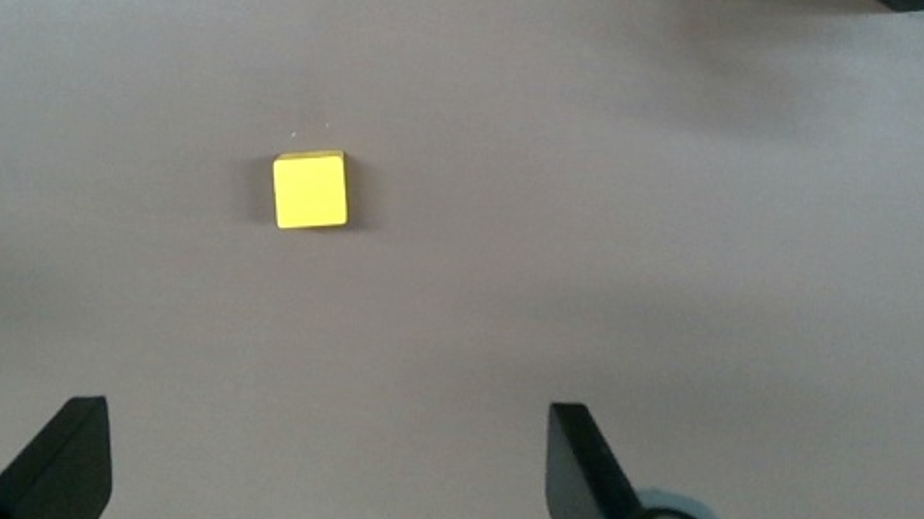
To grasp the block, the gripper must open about 54 millimetres.
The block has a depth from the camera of 535 millimetres.
